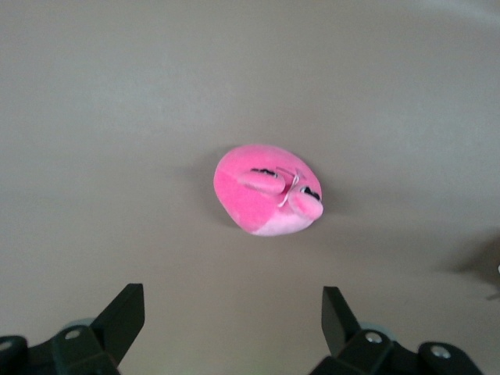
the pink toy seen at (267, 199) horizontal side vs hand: Right.
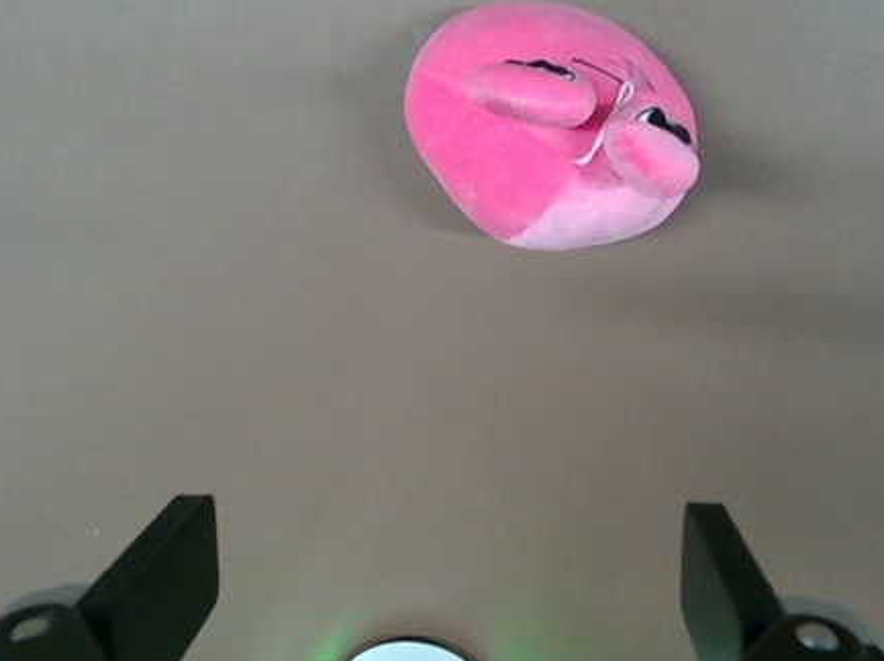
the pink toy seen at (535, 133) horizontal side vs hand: Right.
